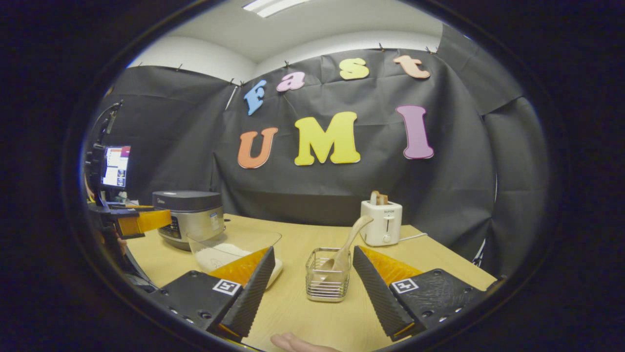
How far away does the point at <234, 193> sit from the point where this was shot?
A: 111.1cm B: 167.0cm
A
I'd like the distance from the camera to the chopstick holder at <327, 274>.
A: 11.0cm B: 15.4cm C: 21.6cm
C
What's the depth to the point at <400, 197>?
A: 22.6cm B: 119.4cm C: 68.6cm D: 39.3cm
C
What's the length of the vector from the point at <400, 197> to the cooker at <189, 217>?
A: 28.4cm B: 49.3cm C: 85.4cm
C
